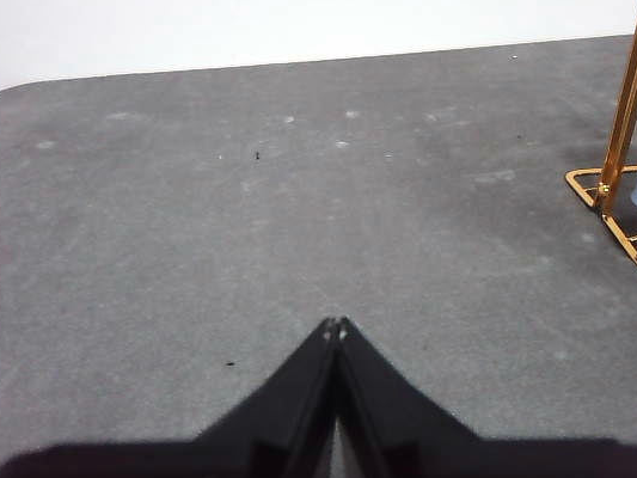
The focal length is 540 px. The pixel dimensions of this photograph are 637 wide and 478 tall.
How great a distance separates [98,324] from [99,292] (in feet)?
0.099

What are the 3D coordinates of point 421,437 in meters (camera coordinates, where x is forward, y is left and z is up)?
(0.078, -0.015, -0.029)

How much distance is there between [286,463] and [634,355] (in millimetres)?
253

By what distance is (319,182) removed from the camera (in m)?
0.438

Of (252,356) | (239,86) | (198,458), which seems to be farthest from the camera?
(239,86)

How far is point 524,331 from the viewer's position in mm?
286

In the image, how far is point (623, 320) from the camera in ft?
0.940

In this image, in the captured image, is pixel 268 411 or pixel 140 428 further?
pixel 140 428

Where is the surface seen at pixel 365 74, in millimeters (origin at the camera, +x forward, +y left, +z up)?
(641, -56, 196)

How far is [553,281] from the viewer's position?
317mm

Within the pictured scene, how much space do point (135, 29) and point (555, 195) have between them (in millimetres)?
550

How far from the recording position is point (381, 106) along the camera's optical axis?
557 millimetres

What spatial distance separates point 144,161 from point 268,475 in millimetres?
465

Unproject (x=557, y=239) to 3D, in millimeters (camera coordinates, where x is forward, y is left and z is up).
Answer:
(349, -155, 0)

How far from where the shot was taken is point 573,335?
0.282 metres

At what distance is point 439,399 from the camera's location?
0.841 ft

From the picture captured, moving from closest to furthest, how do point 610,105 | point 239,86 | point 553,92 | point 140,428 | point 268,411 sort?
point 268,411 → point 140,428 → point 610,105 → point 553,92 → point 239,86

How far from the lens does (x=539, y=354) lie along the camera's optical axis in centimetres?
27.3

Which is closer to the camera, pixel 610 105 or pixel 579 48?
pixel 610 105

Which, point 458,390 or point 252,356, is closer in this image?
point 458,390

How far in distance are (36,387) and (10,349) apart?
0.127 feet

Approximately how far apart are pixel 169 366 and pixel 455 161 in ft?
0.920

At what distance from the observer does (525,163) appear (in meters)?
0.434
